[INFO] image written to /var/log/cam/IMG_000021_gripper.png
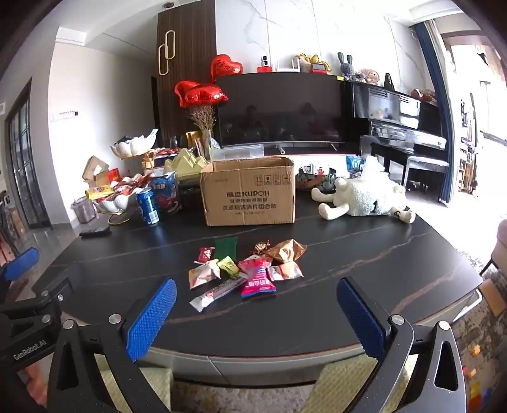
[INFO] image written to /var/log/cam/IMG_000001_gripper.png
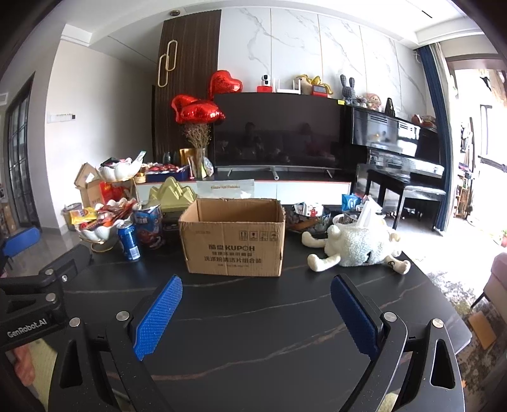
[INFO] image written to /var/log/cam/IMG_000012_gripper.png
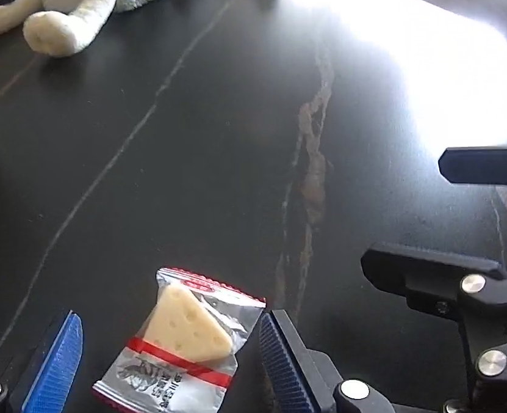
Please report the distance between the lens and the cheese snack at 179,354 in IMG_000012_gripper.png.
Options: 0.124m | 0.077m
0.124m
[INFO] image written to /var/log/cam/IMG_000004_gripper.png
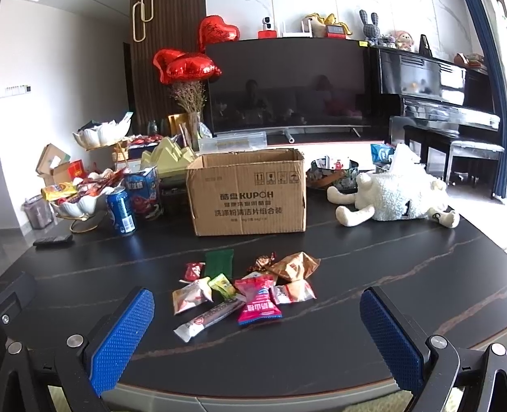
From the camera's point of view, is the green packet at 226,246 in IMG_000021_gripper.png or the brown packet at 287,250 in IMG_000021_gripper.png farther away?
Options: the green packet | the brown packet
the green packet
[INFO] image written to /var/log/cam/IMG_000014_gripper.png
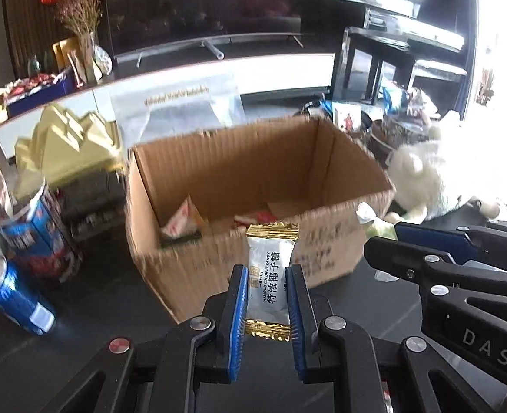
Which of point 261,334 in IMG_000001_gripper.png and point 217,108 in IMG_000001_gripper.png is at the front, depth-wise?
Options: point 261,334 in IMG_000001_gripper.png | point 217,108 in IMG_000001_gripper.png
point 261,334 in IMG_000001_gripper.png
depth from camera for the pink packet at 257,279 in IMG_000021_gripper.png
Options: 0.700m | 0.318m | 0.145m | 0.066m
0.318m
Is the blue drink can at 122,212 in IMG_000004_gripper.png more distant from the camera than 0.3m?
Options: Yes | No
Yes
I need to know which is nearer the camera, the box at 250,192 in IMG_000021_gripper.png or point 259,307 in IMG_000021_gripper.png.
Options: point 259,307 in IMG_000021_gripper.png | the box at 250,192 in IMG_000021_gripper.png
point 259,307 in IMG_000021_gripper.png
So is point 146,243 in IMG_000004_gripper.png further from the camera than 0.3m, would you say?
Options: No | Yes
Yes
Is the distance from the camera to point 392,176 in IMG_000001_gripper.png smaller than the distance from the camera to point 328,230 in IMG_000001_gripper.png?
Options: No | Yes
No
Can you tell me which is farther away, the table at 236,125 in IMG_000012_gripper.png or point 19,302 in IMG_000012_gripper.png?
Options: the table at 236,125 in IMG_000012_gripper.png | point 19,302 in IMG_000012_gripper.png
the table at 236,125 in IMG_000012_gripper.png
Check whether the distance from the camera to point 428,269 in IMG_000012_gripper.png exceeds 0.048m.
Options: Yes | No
Yes
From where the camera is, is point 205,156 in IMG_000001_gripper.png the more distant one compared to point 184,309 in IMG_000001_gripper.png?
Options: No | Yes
Yes
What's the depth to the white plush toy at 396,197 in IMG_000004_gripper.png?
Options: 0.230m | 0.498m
0.498m
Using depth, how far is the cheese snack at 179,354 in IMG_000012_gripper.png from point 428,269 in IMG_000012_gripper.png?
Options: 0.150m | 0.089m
0.089m
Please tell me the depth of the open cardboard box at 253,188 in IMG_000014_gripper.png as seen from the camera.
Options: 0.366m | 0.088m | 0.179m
0.366m
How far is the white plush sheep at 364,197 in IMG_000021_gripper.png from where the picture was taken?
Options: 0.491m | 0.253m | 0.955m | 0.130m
0.491m
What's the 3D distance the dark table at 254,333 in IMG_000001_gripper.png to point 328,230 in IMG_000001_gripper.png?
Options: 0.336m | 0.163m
0.336m
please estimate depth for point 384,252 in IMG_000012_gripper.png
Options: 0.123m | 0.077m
0.123m
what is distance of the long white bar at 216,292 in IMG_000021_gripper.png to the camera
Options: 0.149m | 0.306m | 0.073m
0.306m
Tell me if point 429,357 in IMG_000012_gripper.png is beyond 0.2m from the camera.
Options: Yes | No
No
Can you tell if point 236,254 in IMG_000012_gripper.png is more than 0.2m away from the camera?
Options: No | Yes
No
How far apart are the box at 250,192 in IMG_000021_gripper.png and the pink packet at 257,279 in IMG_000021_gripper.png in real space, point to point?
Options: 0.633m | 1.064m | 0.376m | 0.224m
0.224m
